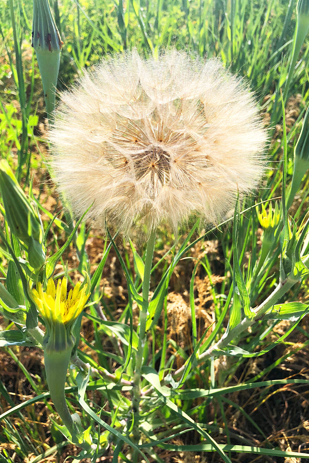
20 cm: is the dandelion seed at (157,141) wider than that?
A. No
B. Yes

A

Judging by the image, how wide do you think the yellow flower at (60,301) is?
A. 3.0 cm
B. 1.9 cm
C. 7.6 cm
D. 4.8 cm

B

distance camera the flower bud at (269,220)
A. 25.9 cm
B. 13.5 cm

A

